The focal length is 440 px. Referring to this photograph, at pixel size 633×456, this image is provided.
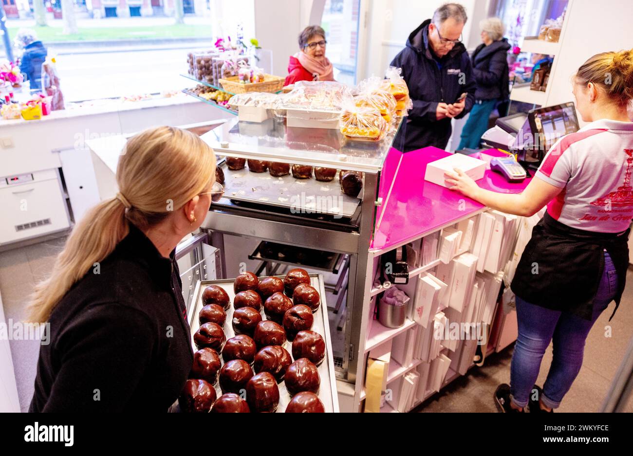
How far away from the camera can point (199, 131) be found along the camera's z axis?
3.14m

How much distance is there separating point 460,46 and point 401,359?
8.39 feet

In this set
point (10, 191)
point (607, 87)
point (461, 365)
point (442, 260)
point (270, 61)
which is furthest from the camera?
point (270, 61)

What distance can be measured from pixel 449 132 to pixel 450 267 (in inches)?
74.1

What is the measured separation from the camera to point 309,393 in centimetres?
131

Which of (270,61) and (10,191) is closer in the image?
(10,191)

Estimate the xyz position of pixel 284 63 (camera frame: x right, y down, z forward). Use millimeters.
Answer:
(-395, -2003, 5359)

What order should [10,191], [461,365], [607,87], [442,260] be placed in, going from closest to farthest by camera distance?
1. [607,87]
2. [442,260]
3. [461,365]
4. [10,191]

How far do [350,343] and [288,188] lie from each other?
2.55 ft

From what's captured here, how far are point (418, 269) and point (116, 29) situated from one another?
5108 millimetres

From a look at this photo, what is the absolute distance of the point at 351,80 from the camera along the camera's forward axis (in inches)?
280

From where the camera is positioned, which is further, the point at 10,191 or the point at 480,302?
the point at 10,191

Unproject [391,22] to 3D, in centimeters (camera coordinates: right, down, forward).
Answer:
(109, -301, 643)

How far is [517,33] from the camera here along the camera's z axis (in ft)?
23.2

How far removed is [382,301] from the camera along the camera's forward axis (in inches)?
89.4

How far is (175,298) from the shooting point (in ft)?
4.20

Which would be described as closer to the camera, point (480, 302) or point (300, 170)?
point (300, 170)

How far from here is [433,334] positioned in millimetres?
2418

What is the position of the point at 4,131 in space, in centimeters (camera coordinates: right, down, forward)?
(-280, -86, 394)

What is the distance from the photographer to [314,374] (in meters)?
1.39

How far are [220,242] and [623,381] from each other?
5.95 ft

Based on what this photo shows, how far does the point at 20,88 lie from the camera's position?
436 cm

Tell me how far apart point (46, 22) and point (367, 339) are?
511 centimetres
